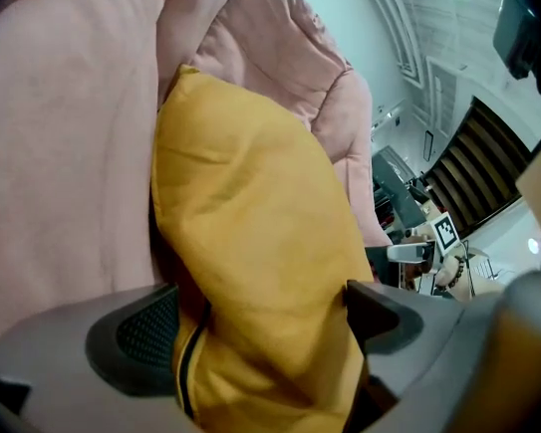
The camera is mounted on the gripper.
Range to the spot at (393, 126)? Roughly is fine. Write numbers in words.

two hundred fifty-three centimetres

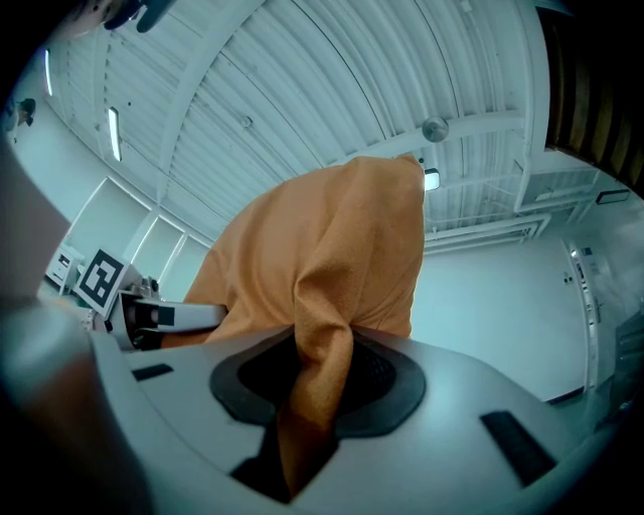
Range to the spot at (448, 265)? Roughly is fine. Write numbers in words.

one hundred seventy-seven centimetres

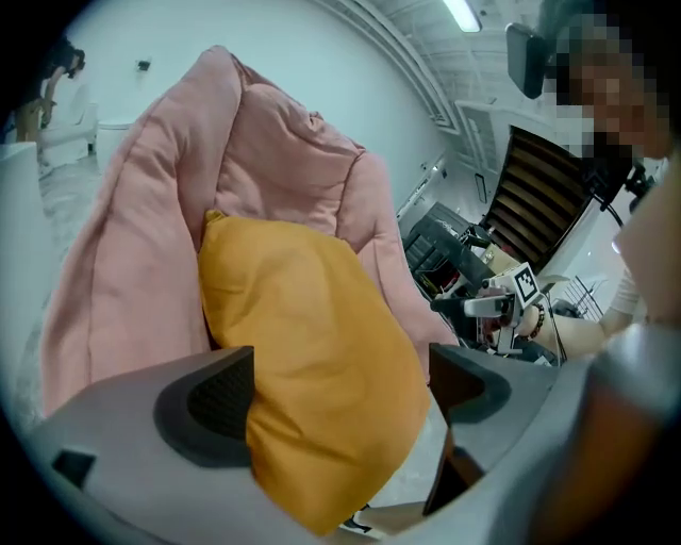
Range to the pillow at (309, 342)? Roughly is fine. Write numbers in words.

seventeen centimetres

